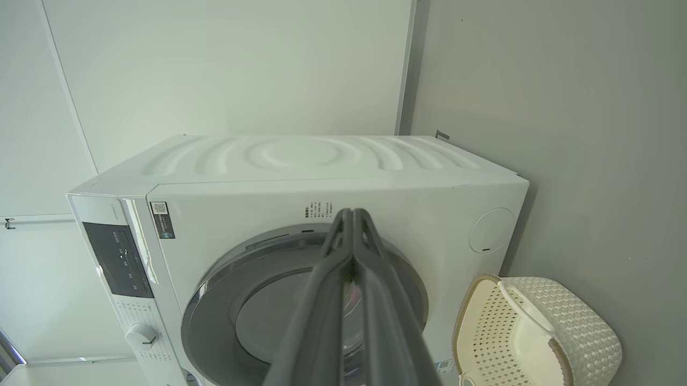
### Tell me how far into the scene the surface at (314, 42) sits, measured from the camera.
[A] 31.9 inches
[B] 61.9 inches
[A] 31.9 inches

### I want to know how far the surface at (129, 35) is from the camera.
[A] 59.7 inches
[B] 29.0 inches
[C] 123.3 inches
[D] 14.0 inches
[B] 29.0 inches

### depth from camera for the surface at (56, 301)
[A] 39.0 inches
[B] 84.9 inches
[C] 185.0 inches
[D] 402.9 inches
[A] 39.0 inches

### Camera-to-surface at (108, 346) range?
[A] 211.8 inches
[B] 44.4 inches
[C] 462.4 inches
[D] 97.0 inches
[B] 44.4 inches

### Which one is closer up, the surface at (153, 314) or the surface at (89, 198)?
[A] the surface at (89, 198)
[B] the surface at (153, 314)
[A] the surface at (89, 198)

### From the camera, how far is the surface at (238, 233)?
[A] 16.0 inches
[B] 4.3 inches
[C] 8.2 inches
[A] 16.0 inches

